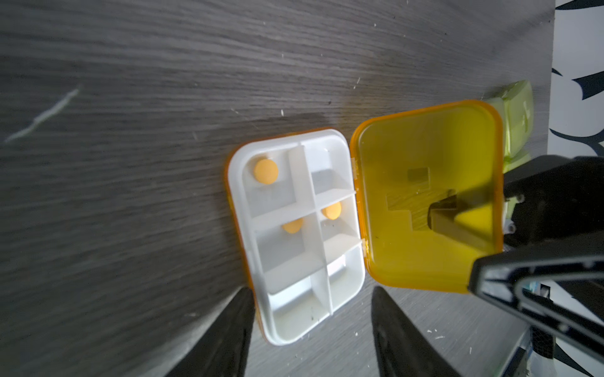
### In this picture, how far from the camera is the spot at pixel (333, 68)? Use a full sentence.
The z-distance from the camera to the spot at pixel (333, 68) is 12.4 centimetres.

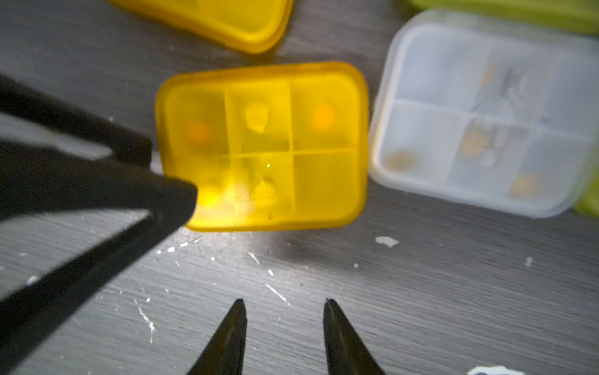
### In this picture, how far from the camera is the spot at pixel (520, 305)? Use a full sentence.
The z-distance from the camera to the spot at pixel (520, 305) is 12.1 centimetres.

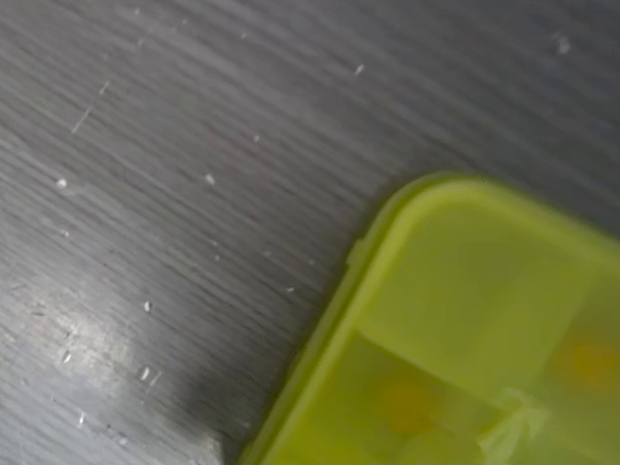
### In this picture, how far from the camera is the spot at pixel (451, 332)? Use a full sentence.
The z-distance from the camera to the spot at pixel (451, 332) is 11.1 centimetres.

